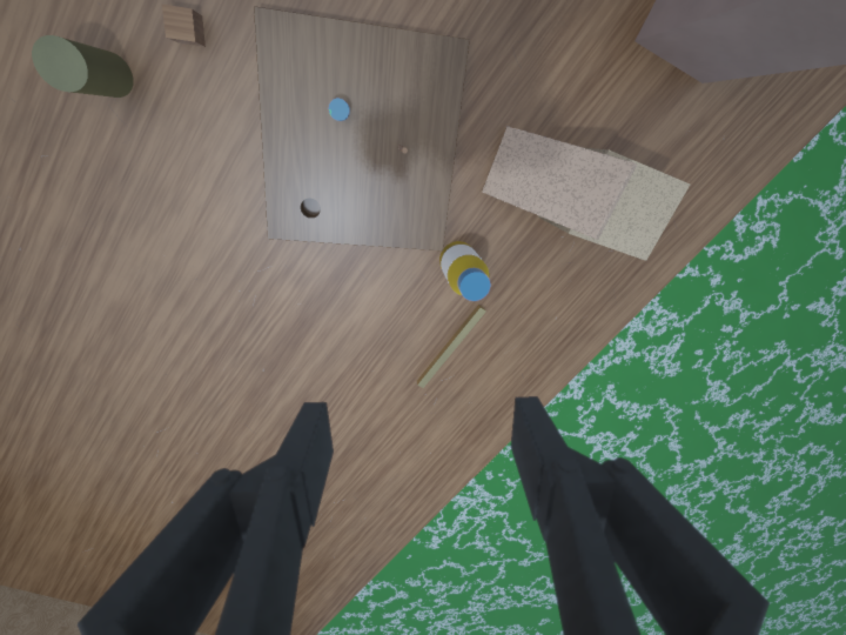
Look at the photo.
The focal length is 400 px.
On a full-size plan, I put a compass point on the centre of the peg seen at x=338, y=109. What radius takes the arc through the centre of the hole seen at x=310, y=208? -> About 9.6 centimeters
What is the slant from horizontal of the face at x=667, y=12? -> About 90°
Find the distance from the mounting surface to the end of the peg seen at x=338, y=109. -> About 1.7 centimeters
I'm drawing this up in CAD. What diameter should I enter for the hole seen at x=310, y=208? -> About 2.0 centimeters
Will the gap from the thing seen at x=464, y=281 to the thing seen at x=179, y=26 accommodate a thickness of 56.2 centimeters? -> No
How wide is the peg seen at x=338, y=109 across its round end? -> About 1.8 centimeters
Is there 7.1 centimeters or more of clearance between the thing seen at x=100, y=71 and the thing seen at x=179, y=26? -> No
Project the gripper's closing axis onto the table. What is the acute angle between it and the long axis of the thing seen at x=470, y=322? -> About 53°
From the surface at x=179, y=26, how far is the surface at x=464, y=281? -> About 32.3 centimeters
